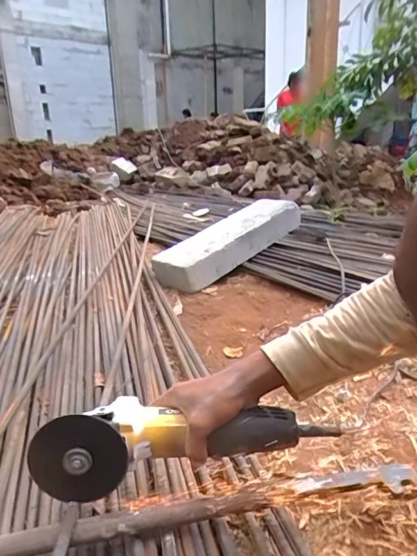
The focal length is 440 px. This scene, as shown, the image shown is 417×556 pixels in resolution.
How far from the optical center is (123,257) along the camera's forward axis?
1642 millimetres

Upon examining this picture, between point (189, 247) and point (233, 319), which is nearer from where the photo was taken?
point (233, 319)

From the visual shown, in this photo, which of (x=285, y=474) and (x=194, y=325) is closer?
(x=285, y=474)

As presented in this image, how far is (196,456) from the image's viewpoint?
0.480m

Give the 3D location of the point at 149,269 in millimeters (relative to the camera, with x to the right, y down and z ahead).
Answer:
(-220, -32, 1628)

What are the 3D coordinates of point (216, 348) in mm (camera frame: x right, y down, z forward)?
(19, 167, 1045)

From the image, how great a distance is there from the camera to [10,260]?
1732 mm

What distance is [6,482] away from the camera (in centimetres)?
58.2

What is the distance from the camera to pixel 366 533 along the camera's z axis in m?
0.529

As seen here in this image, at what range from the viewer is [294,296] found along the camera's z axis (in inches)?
52.51

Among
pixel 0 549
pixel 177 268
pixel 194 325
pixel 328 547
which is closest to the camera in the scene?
pixel 0 549

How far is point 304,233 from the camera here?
181.6cm

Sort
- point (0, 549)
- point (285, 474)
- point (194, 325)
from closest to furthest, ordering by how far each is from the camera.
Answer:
point (0, 549) < point (285, 474) < point (194, 325)

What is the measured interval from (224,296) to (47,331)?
543 millimetres

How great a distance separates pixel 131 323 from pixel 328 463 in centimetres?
51.2

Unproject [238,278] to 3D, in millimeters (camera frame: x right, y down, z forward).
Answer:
(102, 1, 1496)

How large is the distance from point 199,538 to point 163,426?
0.434ft

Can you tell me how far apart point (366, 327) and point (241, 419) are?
0.581 ft

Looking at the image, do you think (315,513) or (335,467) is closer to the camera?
(315,513)

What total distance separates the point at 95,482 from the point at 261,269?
44.94 inches

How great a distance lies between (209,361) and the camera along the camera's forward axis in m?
0.977

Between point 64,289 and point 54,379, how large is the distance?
611mm

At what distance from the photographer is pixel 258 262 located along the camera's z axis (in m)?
1.577
